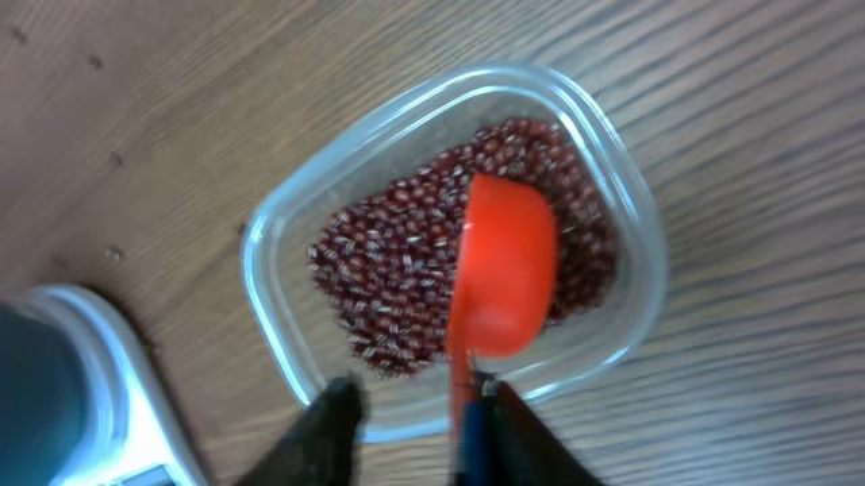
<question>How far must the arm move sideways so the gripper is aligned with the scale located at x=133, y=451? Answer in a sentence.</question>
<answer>Lining my fingers up with the scale located at x=133, y=451 takes a sideways move of 0.221 m to the left.</answer>
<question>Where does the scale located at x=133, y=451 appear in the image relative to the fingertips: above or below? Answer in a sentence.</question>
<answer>In the image, the scale located at x=133, y=451 is below the fingertips.</answer>
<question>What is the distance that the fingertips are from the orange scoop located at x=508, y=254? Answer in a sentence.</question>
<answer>The separation between the fingertips and the orange scoop located at x=508, y=254 measures 0.053 m.</answer>
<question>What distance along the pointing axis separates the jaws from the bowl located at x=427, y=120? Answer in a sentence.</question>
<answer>The approach depth from the fingertips to the bowl located at x=427, y=120 is about 0.094 m.</answer>
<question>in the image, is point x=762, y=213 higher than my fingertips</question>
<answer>Yes.</answer>
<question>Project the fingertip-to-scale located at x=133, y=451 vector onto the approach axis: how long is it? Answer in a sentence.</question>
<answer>In the pointing direction, the distance still to close between the jaws and the scale located at x=133, y=451 is 0.155 m.</answer>
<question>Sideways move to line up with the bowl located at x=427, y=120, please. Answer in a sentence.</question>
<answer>Lining my fingers up with the bowl located at x=427, y=120 takes a sideways move of 0.001 m to the left.</answer>
